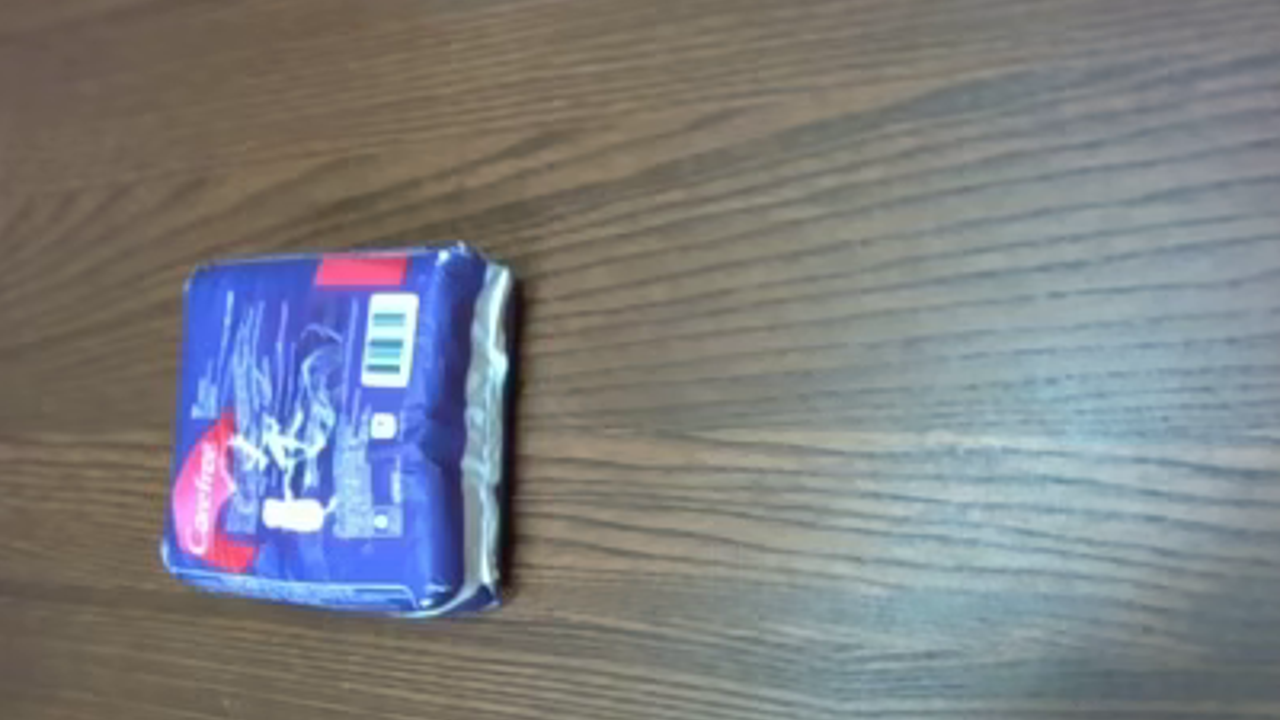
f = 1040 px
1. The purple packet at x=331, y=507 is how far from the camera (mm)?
Somewhere near 368 mm.
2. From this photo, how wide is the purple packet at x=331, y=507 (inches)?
That'd be about 5 in.
